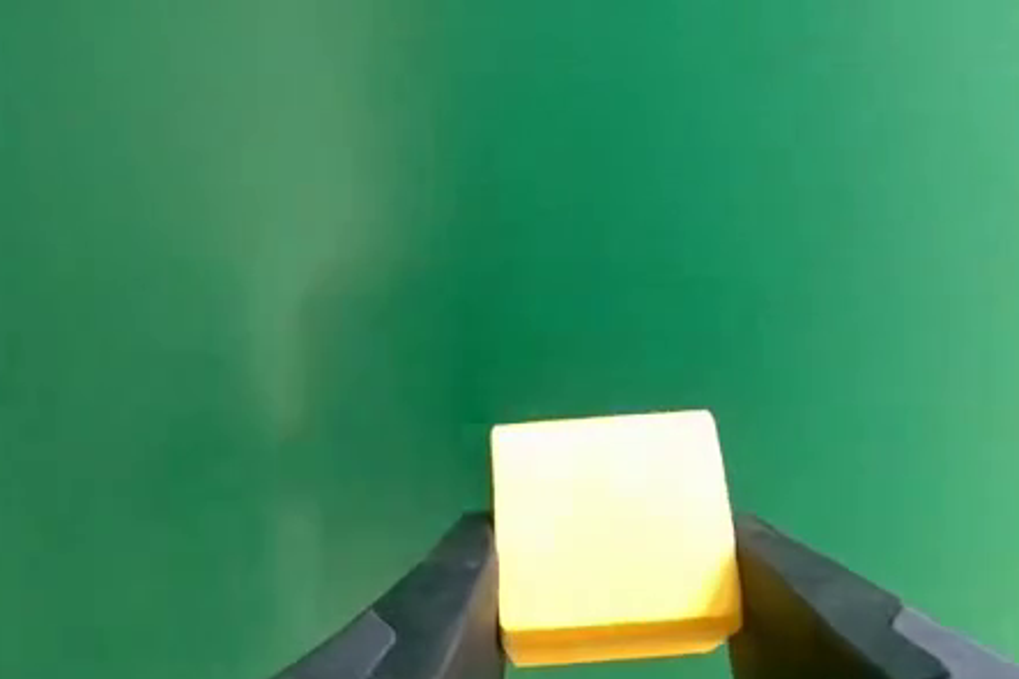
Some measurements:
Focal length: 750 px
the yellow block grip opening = 3 cm
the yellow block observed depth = 9 cm
